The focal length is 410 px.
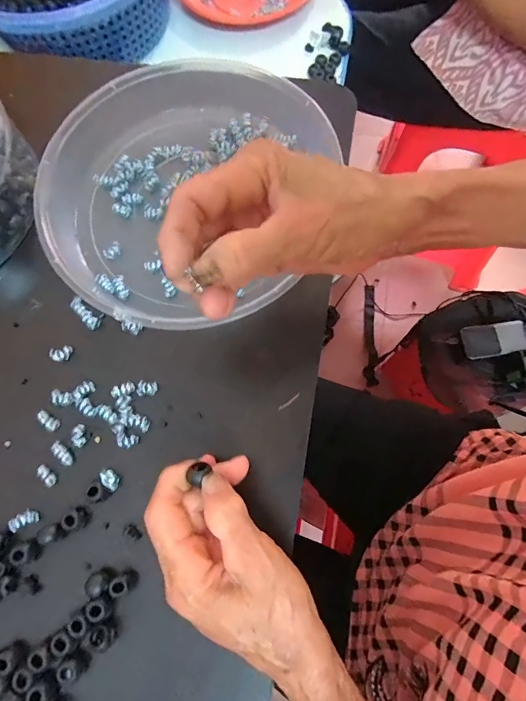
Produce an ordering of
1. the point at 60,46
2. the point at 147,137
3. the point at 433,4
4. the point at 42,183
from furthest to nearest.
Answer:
the point at 433,4
the point at 60,46
the point at 147,137
the point at 42,183

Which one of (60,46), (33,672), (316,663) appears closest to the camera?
(316,663)

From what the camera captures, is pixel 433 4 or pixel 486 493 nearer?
pixel 486 493

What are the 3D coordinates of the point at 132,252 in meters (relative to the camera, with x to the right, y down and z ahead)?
(-0.108, -0.081, 0.344)

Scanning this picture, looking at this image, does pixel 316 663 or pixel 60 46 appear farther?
pixel 60 46

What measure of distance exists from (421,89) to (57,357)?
67.7 centimetres

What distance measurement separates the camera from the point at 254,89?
0.350 metres

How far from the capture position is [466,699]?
0.214m

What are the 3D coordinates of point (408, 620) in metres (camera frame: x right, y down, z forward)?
(0.111, 0.206, 0.317)

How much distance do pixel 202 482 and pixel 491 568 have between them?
190 mm

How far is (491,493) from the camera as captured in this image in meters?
0.283

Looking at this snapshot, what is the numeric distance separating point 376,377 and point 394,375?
10.5 cm

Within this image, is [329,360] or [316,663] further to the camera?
[329,360]

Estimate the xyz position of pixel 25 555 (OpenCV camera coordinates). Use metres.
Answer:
(-0.156, 0.134, 0.271)

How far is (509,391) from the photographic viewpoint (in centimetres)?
67.6

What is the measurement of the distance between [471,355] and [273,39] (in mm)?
540

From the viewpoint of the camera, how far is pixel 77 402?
302 millimetres

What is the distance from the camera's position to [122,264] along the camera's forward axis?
1.116 feet

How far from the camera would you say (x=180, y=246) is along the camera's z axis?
199 millimetres

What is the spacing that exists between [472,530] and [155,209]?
1.151ft

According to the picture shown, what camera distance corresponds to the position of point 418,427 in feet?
1.649

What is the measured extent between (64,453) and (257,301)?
6.88 inches

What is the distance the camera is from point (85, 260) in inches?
13.30
